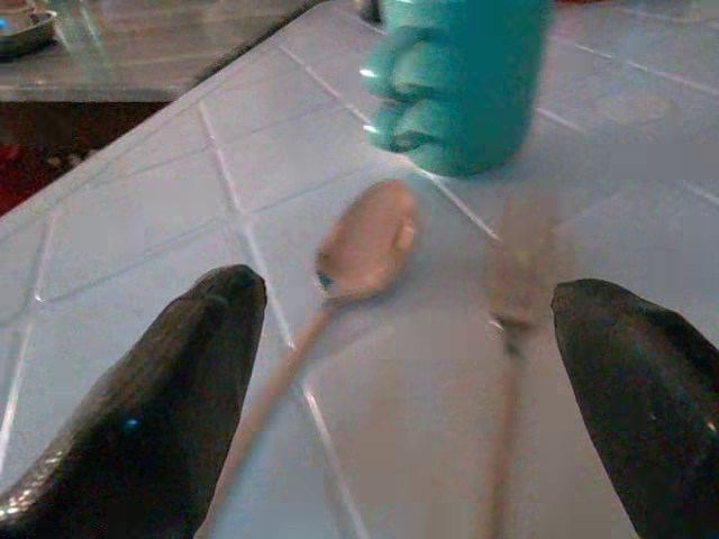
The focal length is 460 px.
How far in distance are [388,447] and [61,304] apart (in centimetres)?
16.6

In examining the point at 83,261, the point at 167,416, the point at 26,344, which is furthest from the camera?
the point at 83,261

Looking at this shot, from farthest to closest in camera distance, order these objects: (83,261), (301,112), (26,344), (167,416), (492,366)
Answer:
(301,112)
(83,261)
(26,344)
(492,366)
(167,416)

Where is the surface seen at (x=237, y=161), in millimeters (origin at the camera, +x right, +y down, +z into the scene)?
(-80, -70, 310)

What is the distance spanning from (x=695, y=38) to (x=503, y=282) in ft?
1.300

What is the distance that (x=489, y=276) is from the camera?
0.633 ft

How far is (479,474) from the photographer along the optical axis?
128 millimetres

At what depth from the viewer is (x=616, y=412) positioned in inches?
3.08

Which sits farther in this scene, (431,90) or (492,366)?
(431,90)

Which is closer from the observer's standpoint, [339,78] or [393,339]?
[393,339]

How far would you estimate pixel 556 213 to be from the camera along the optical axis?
226mm

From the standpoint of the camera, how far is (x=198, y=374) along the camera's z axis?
6.7cm

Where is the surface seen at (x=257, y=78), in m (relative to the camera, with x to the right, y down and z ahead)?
(-0.099, -0.189, 0.463)

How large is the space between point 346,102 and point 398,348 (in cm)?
26.5

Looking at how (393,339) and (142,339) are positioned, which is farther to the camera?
(393,339)

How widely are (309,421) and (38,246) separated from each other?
0.200 metres

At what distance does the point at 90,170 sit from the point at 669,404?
1.189 ft

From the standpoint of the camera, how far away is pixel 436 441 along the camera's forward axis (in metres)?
0.139

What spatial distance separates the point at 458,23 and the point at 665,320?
15.9 cm

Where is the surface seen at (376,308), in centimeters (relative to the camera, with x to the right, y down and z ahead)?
(0.8, 1.8, 18.5)

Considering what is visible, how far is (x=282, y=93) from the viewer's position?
1.349ft

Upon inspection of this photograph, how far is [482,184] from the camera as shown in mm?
253

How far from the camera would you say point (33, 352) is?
18.9cm
